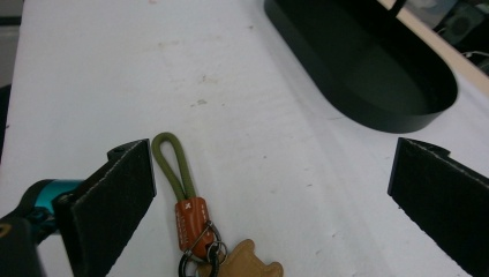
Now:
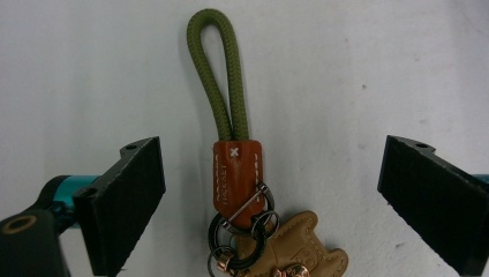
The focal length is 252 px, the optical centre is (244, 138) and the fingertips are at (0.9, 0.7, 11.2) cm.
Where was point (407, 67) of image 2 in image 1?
[287, 142]
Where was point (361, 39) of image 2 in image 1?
[256, 133]
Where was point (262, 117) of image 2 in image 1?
[204, 186]
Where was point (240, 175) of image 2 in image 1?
[194, 220]
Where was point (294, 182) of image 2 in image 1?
[234, 223]
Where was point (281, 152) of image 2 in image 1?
[221, 205]
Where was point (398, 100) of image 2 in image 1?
[288, 160]
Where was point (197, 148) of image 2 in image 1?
[164, 214]
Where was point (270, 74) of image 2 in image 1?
[205, 160]
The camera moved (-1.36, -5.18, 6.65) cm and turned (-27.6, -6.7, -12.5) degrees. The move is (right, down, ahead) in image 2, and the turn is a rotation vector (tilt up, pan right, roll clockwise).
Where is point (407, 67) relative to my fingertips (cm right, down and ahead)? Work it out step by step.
In image 1: (287, 142)
Lens distortion: small
Corrected for the turn = (287, 142) rotated by (27.6, 6.7, 12.5) degrees = (337, 25)
Disparity in x = 337 - 407 = -70 px
Pixels from centre = 337 - 244 = 93 px
Depth = (focal length * move right - pixels from centre * move ahead) / disparity = (252 * (-1.36) - 93 * 6.65) / (-70) = (-342.72 - 618.45) / (-70) = -961.17 / (-70) = 13.7 cm
Right of the camera = (x - centre x) * depth / focal length = (407 - 244) * 13.7 / 252 = 8.9 cm
Down from the camera = (y - centre y) * depth / focal length = (67 - 138) * 13.7 / 252 = -3.9 cm
Offset = (right, down, depth) - fingertips = (8.9, -3.9, 13.7) - (0.9, 0.7, 11.2) = (8.0, -4.6, 2.5) cm
Between the fingers? no
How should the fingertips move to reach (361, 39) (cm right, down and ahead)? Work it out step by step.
In image 1: (256, 133)
Lens distortion: small
Corrected for the turn = (256, 133) rotated by (27.6, 6.7, 12.5) degrees = (306, 7)
Disparity in x = 306 - 361 = -55 px
Pixels from centre = 306 - 244 = 62 px
Depth = (focal length * move right - pixels from centre * move ahead) / disparity = (252 * (-1.36) - 62 * 6.65) / (-55) = (-342.72 - 412.3) / (-55) = -755.02 / (-55) = 13.7 cm
Right of the camera = (x - centre x) * depth / focal length = (361 - 244) * 13.7 / 252 = 6.4 cm
Down from the camera = (y - centre y) * depth / focal length = (39 - 138) * 13.7 / 252 = -5.4 cm
Offset = (right, down, depth) - fingertips = (6.4, -5.4, 13.7) - (0.9, 0.7, 11.2) = (5.5, -6.1, 2.5) cm
Between the fingers? no
